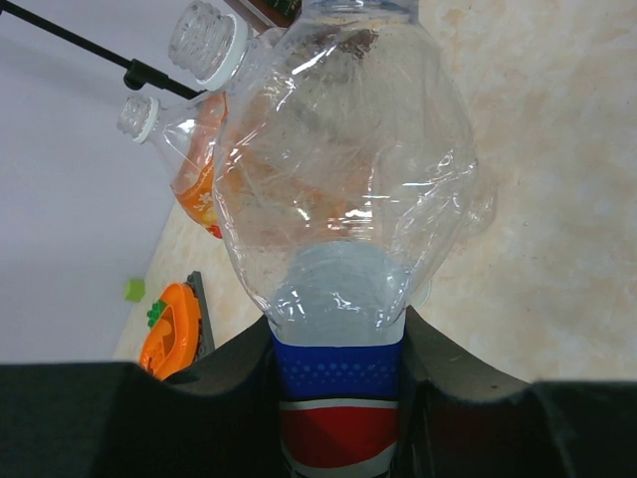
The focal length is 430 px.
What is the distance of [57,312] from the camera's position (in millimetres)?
687

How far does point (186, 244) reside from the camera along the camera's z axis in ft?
2.11

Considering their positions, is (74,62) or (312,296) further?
(74,62)

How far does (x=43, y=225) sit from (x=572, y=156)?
67.2cm

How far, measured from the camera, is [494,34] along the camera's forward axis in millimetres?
313

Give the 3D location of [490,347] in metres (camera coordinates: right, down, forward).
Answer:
(0.105, 0.066, 0.256)

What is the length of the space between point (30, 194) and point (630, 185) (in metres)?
0.69

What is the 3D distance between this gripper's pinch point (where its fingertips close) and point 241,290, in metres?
0.36

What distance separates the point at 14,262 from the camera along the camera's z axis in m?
0.63

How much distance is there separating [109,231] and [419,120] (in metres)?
0.69

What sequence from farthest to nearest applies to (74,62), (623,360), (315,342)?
(74,62) → (623,360) → (315,342)

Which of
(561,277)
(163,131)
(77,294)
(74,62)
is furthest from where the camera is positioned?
(77,294)

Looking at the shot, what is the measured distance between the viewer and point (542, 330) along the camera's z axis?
23.5 centimetres

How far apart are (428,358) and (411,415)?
1.1 cm

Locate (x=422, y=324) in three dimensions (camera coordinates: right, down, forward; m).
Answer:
(0.027, 0.022, 0.108)

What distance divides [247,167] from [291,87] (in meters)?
0.02

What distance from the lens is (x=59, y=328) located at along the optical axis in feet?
2.28

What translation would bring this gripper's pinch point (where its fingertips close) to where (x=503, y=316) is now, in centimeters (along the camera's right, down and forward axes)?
(10.4, 2.7, 10.6)

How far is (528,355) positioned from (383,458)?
180mm

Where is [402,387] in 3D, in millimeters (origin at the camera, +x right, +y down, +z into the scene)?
(18, 32, 93)

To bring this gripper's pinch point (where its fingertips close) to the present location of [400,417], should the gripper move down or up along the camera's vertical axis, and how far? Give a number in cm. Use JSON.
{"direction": "down", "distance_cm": 2.1}

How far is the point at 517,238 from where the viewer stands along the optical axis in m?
0.26

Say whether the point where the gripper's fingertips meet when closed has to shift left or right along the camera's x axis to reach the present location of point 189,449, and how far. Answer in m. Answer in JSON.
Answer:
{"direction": "left", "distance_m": 0.021}

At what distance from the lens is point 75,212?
0.65m

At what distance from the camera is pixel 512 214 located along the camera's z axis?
0.27 m

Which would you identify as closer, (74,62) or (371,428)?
(371,428)

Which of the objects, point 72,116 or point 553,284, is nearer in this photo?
point 553,284
